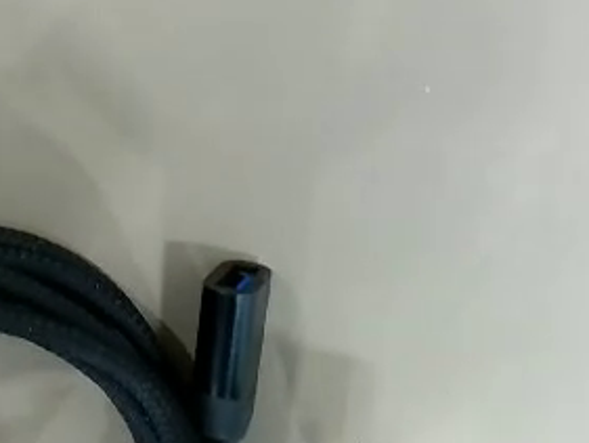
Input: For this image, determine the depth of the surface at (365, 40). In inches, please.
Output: approx. 5.4 inches
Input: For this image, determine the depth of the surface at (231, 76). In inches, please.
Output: approx. 5.3 inches
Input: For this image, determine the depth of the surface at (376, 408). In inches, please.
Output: approx. 6.2 inches
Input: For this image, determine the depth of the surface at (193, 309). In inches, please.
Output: approx. 5.7 inches
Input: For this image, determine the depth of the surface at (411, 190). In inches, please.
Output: approx. 5.8 inches
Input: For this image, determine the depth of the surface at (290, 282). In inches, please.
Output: approx. 5.8 inches
